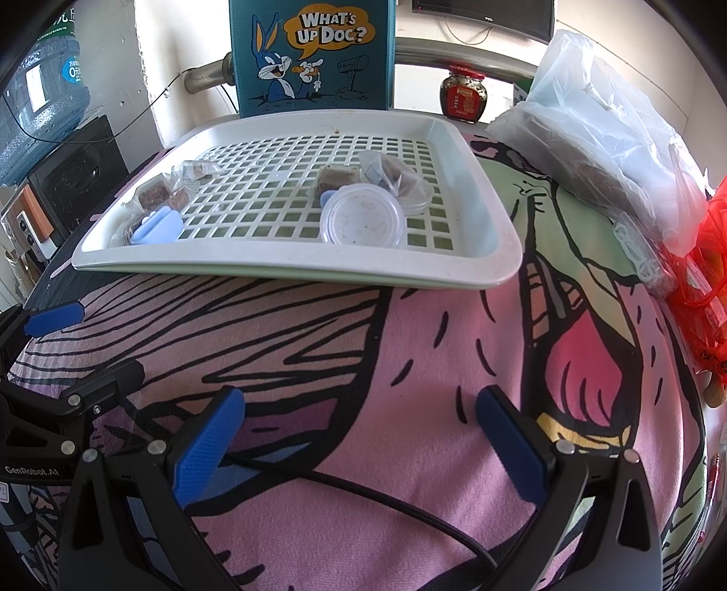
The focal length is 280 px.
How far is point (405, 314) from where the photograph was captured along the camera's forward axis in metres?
0.139

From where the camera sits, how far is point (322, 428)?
106mm

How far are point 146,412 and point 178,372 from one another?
3.0cm

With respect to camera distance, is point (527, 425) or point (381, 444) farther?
point (381, 444)

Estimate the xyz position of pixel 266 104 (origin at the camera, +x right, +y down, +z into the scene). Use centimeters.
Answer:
(-15.6, -33.8, 35.8)

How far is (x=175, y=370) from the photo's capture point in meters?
0.119

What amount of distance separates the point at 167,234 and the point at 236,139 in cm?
19.7

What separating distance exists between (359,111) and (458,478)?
0.334 m

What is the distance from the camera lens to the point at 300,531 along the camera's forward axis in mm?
79

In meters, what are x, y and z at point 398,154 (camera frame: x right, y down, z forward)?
(0.036, -0.143, 0.233)

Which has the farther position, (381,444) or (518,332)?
(518,332)

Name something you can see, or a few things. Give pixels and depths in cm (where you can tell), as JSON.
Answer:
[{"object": "dark jar", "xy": [464, 98], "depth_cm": 34.1}, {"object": "clear plastic bag", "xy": [600, 132]}, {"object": "light-blue clip", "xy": [157, 230], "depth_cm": 15.0}, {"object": "black cable", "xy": [385, 498]}, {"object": "small clear lidded cup", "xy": [361, 221]}, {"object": "water jug", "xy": [41, 100]}]

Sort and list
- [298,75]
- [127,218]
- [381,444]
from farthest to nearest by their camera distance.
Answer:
1. [298,75]
2. [127,218]
3. [381,444]

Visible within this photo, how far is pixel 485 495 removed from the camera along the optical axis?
0.084 metres

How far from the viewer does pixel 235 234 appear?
0.534ft

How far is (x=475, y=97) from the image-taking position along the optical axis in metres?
0.332

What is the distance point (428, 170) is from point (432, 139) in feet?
0.241

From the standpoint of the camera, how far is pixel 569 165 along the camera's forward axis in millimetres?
210
